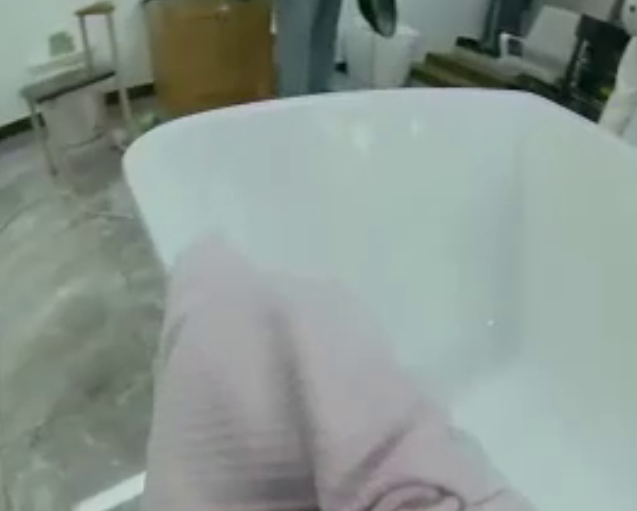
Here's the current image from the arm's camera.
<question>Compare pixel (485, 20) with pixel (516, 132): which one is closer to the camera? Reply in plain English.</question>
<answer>Between pixel (485, 20) and pixel (516, 132), the one more in the foreground is pixel (516, 132).</answer>
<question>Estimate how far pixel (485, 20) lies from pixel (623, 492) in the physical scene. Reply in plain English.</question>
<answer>The real-world distance between pixel (623, 492) and pixel (485, 20) is approximately 4.27 meters.</answer>
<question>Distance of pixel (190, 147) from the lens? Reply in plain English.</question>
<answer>Measured from the camera, pixel (190, 147) is 0.39 meters away.</answer>
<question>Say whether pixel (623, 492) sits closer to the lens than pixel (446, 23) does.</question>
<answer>yes</answer>
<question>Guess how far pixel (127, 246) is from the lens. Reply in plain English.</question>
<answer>Measured from the camera, pixel (127, 246) is 1.24 meters away.</answer>
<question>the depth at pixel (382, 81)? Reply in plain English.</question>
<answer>Along the camera's viewing axis, pixel (382, 81) is 2.84 meters out.</answer>
